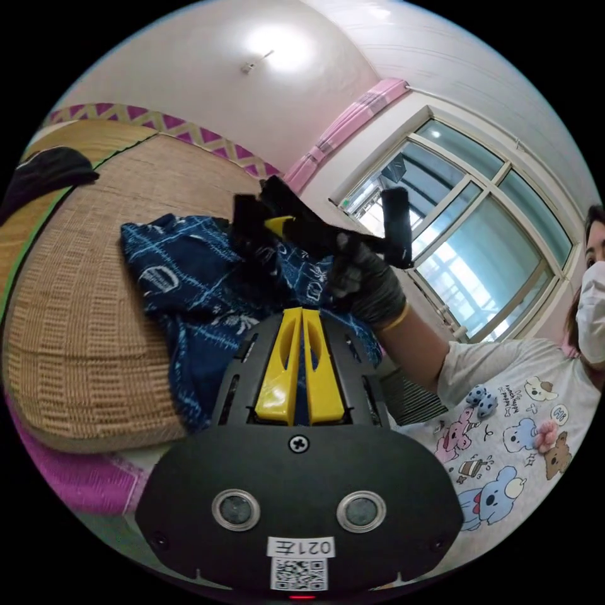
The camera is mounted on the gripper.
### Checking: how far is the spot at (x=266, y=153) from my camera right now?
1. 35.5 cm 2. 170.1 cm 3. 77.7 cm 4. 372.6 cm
2

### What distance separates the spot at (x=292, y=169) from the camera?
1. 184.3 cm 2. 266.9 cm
1

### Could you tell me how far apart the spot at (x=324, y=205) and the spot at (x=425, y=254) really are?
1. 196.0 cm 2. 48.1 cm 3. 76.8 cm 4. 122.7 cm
4

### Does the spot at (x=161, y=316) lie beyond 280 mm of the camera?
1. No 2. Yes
1

